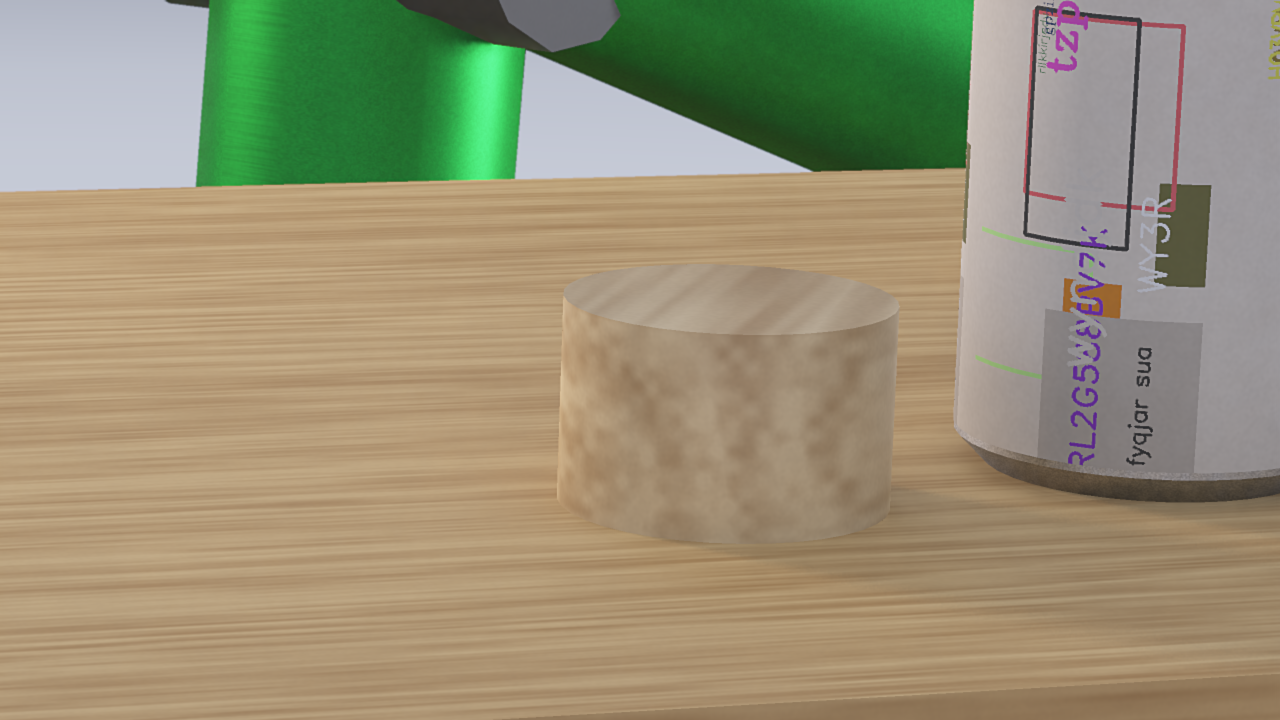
Prompt: What distance separates the cylinder @ [727, 403] from the spot at pixel [490, 27]? [centimetres] Leave out the unit.
Response: 34.2

Prompt: What distance separates the spot at pixel [181, 418] from the spot at pixel [1016, 301]? [centimetres] Leave out the unit.
Response: 11.6

Prompt: What distance separates the spot at pixel [1115, 677] from the spot at pixel [20, 390]? [centimetres] Leave out the unit.
Response: 18.9

Prompt: What distance separates the spot at pixel [79, 569] from the spot at pixel [439, 324]? [centimetres] Leave out the unit.
Response: 15.1

